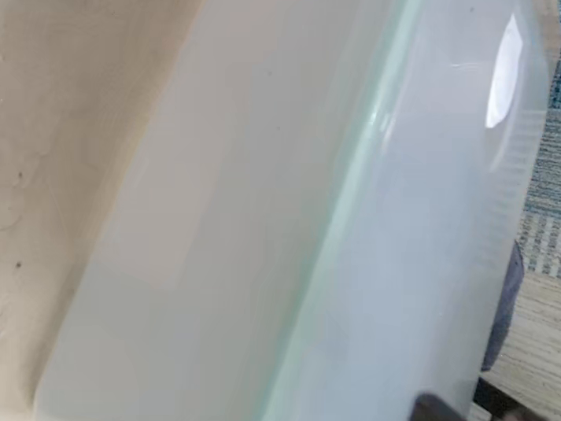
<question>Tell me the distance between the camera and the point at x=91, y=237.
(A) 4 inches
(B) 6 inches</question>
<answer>(B) 6 inches</answer>
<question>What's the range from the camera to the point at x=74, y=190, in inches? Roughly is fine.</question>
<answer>6 inches</answer>
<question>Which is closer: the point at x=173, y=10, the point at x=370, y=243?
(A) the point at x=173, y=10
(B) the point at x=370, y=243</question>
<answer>(B) the point at x=370, y=243</answer>
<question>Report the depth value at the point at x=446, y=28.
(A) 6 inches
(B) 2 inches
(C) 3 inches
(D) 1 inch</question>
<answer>(A) 6 inches</answer>
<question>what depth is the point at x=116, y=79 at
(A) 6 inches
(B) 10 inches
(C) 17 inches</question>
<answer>(A) 6 inches</answer>
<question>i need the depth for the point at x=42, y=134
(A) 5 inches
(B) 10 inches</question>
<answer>(A) 5 inches</answer>
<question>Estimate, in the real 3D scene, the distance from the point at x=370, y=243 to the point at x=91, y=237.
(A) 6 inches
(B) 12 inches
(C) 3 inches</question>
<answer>(C) 3 inches</answer>
